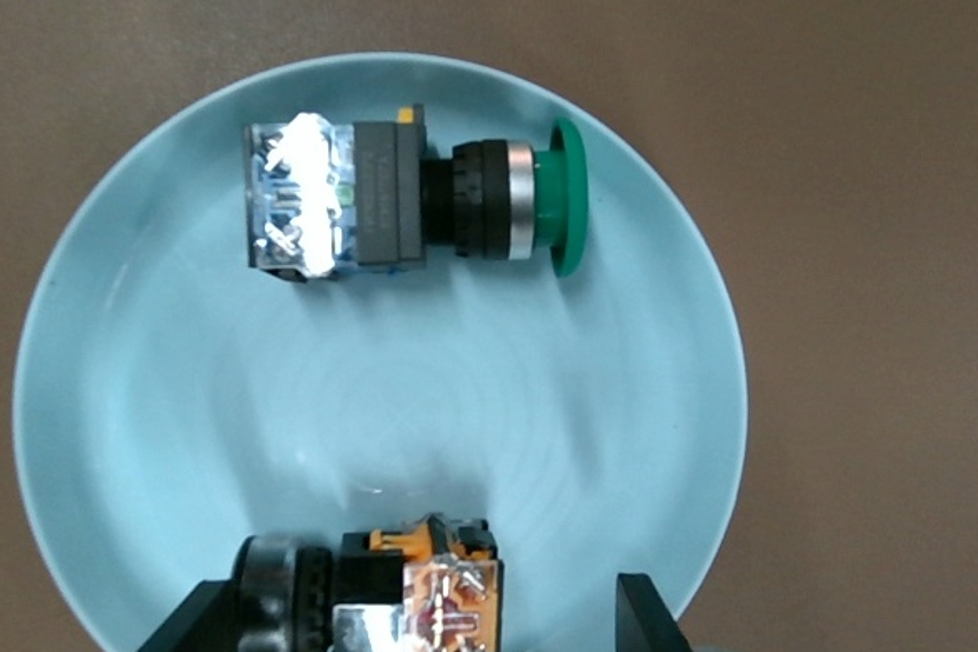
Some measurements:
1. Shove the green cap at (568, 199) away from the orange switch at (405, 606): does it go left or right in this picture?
right
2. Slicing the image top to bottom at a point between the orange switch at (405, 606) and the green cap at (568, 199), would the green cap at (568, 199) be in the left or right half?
right
